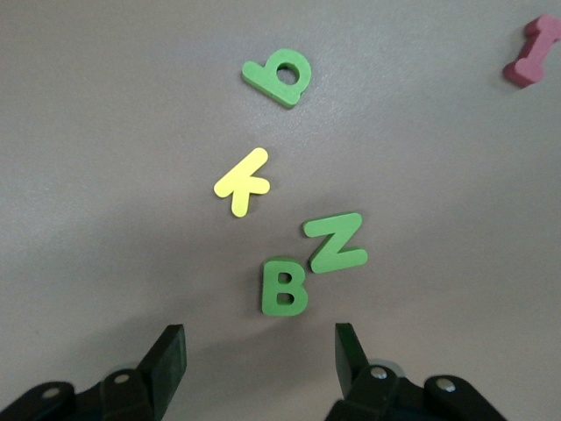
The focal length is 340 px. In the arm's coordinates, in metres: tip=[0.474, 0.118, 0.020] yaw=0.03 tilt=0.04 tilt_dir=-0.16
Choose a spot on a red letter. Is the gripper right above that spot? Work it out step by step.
Red letter: pixel (529, 52)
Spot straight below the gripper: (260, 312)
Offset right in the picture ~ 0.141 m
Offset up in the picture ~ 0.139 m
Picture right, in the arm's axes = (cos(yaw), sin(yaw)) = (cos(0.03), sin(0.03)) = (1.000, 0.030)
Picture up, in the arm's axes = (-sin(yaw), cos(yaw)) = (-0.030, 1.000)
Move = offset right * picture right + offset up * picture up = 0.141 * (1.000, 0.030) + 0.139 * (-0.030, 1.000) = (0.137, 0.143) m
Target = tip + move = (0.474, 0.118) + (0.137, 0.143) = (0.611, 0.261) m
Length of the move = sqrt(0.137**2 + 0.143**2) = 0.198 m
Lined up (within 0.02 m)? 0.198 >= 0.02, so no
